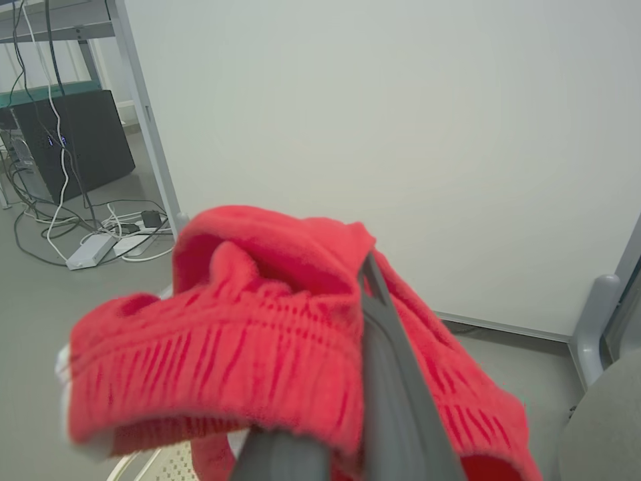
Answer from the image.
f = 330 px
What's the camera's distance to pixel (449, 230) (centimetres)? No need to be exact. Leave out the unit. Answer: 61
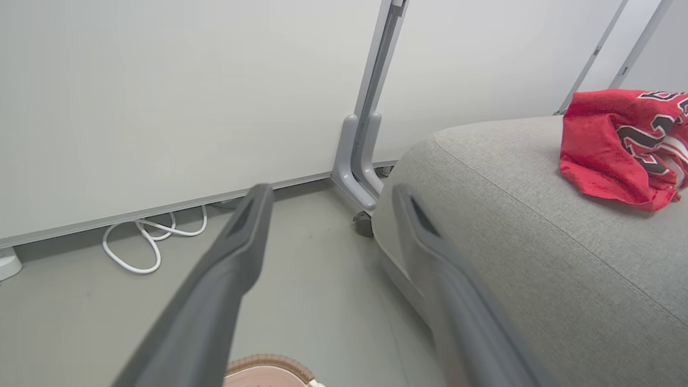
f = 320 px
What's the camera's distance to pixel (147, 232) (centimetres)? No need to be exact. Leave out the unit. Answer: 66
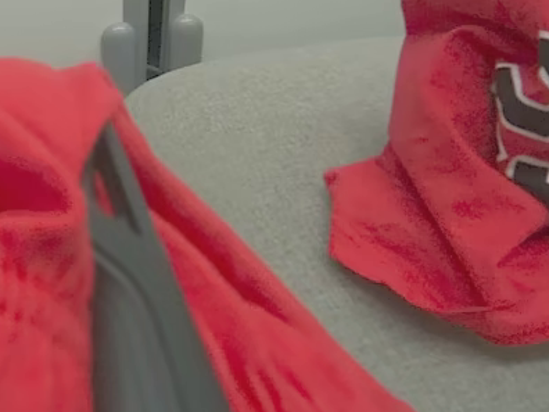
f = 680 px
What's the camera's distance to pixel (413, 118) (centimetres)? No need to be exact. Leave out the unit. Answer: 32
